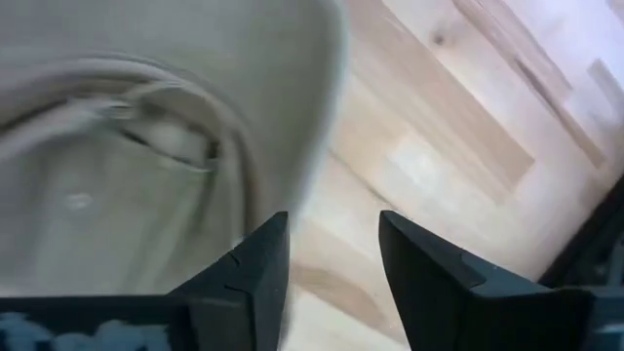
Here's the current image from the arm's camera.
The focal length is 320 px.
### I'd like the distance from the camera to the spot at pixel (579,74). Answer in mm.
234 mm.

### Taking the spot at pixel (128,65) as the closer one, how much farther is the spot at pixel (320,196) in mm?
43 mm.

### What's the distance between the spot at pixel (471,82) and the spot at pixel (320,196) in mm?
129 mm.

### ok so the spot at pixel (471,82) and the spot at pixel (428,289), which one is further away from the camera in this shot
The spot at pixel (471,82).

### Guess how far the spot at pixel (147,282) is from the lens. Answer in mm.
199 mm.

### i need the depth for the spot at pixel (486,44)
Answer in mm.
212 mm.

